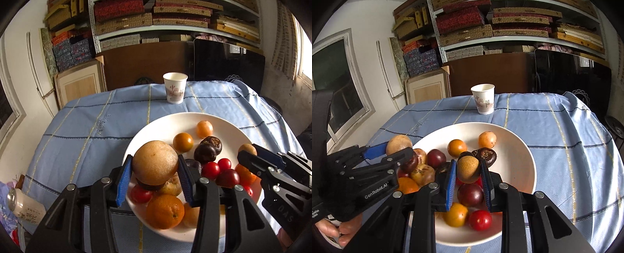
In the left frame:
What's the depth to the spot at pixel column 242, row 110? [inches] 12.7 in
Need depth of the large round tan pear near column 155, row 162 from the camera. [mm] 101 mm
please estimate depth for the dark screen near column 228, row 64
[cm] 90.7 cm
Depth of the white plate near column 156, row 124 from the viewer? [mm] 249 mm
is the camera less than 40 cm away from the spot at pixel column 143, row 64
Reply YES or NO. NO
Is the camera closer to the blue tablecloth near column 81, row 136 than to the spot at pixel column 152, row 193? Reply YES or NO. NO
